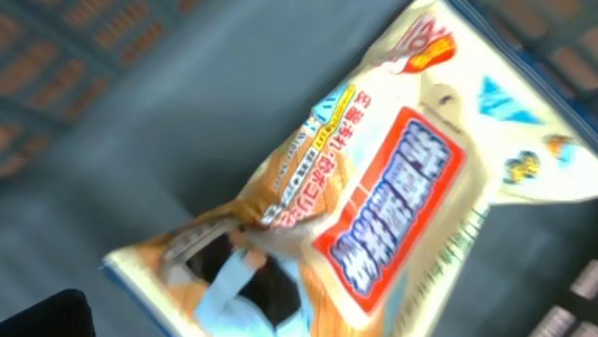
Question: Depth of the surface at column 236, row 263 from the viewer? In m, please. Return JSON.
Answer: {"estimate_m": 0.210}

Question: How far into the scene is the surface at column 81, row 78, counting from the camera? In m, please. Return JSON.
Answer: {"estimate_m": 0.221}

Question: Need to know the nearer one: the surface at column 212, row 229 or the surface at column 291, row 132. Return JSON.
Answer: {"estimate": "surface at column 212, row 229"}

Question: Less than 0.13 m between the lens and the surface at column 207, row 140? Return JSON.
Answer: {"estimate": false}

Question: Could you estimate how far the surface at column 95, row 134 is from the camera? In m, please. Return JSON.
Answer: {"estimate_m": 0.253}

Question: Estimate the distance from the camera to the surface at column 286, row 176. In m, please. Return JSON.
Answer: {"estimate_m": 0.237}

